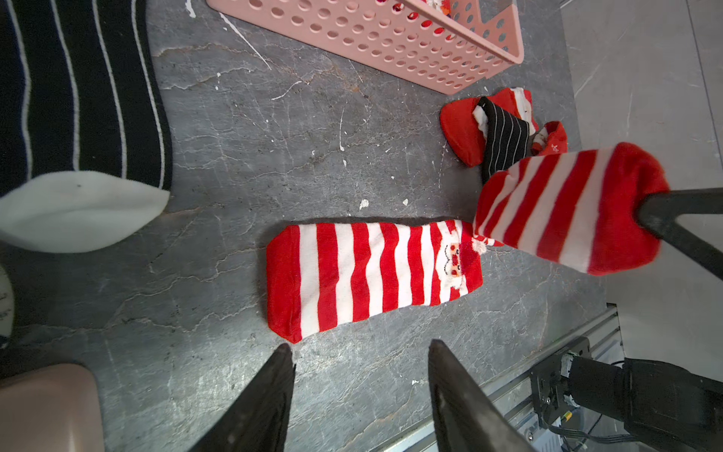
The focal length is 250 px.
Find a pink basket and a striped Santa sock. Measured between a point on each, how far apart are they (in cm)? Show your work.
Pink basket: at (400, 38), depth ≈ 21.5 cm
Striped Santa sock: at (345, 274), depth ≈ 20.4 cm
Offset in the image plane ≈ 19.0 cm
Depth offset = 21.5 - 20.4 = 1.1 cm
Total distance = √(offset in the image plane² + depth offset²) = √(19.0² + 1.1²) = 19.0 cm
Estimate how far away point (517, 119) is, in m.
0.352
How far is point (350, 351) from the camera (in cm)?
20.9
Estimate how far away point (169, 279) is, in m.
0.151
